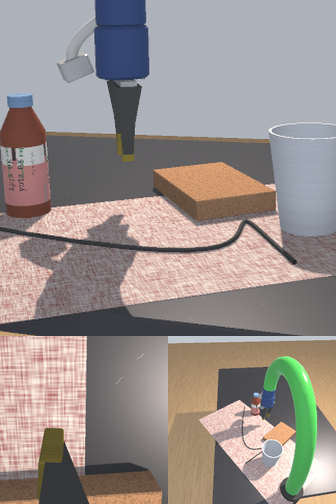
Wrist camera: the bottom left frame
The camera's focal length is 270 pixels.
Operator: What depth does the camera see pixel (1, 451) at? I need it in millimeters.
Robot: 177 millimeters
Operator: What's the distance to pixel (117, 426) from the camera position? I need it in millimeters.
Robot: 177 millimeters
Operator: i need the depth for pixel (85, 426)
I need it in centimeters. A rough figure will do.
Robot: 17 centimeters
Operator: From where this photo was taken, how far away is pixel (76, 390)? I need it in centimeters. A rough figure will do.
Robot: 17 centimeters
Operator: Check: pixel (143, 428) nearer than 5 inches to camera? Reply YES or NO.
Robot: NO
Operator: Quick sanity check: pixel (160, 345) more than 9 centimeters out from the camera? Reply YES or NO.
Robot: YES
